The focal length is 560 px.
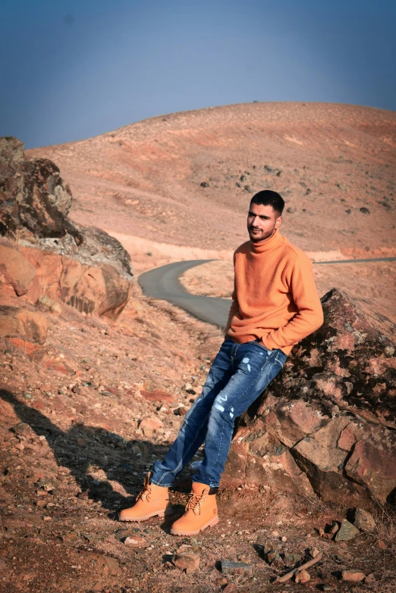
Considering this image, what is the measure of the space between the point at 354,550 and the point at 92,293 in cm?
956

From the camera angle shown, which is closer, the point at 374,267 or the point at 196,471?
the point at 196,471

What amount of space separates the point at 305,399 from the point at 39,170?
33.6 feet

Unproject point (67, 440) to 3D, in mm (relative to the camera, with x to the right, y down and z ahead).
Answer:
(-1503, 1656, 6438)

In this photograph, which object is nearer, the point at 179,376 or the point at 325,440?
the point at 325,440

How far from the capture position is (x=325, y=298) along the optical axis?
564 centimetres

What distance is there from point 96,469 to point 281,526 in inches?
84.9

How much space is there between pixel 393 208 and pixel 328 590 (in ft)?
220

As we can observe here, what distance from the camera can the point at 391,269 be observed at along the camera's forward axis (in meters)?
35.6

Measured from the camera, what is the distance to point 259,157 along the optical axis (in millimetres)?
71312

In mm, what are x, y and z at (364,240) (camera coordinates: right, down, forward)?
(15759, -5313, 53031)

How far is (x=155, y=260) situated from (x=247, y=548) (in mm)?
31185

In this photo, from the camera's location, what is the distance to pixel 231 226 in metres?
50.8

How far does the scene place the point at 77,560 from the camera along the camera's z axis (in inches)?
146

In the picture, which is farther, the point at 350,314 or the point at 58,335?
the point at 58,335

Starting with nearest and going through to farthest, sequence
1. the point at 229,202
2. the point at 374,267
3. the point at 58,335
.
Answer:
the point at 58,335 → the point at 374,267 → the point at 229,202

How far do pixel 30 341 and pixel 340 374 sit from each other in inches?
212

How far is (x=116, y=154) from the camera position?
6569 cm

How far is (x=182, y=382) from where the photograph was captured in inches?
430

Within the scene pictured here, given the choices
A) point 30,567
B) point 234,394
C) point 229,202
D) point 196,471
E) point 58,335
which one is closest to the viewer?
point 30,567

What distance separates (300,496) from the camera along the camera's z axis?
4.72 metres

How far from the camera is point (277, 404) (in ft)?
16.0

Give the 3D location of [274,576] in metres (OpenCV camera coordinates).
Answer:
(0.52, 1.92, 3.82)
